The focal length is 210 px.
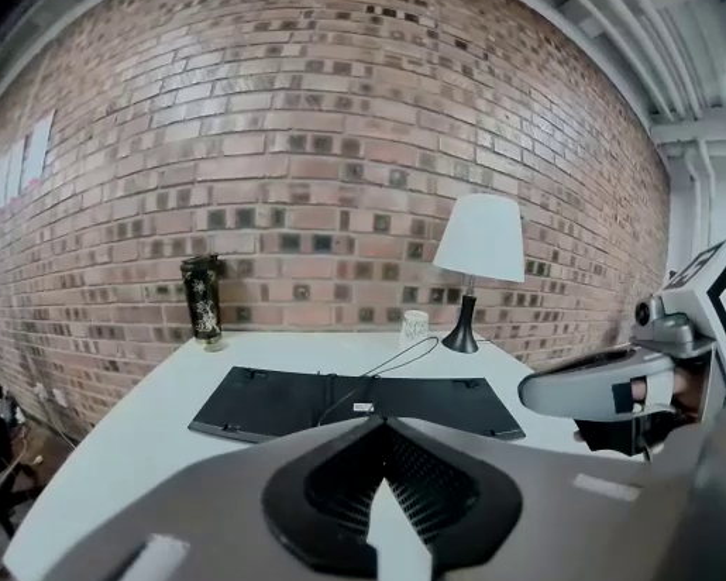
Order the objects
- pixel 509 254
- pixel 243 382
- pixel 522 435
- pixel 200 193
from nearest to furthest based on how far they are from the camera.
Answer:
pixel 522 435 → pixel 243 382 → pixel 509 254 → pixel 200 193

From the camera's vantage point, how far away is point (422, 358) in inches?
17.48

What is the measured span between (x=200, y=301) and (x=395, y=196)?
0.523m

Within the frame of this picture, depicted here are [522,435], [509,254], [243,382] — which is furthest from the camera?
[509,254]

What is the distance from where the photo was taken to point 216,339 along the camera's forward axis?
17.96 inches

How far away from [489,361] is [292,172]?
2.146 feet

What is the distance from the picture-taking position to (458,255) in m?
0.413

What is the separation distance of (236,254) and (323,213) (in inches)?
9.40

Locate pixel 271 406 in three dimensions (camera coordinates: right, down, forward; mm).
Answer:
(-122, 149, 244)

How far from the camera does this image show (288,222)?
0.503 m

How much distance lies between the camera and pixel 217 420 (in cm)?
20.8

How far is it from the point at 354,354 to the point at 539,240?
739mm

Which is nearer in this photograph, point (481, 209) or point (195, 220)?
point (481, 209)

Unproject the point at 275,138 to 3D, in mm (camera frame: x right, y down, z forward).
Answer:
(-217, -375, 459)

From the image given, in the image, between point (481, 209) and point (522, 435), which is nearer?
point (522, 435)

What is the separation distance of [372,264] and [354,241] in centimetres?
7.4

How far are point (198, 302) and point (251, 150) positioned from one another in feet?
1.248

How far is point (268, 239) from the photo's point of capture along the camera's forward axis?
0.503m

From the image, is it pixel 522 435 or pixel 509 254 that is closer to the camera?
pixel 522 435

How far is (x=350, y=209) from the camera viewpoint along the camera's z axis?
518 mm

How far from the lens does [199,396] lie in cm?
27.4

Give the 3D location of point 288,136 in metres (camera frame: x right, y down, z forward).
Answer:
(-0.187, -0.382, 0.462)

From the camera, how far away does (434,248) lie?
568mm
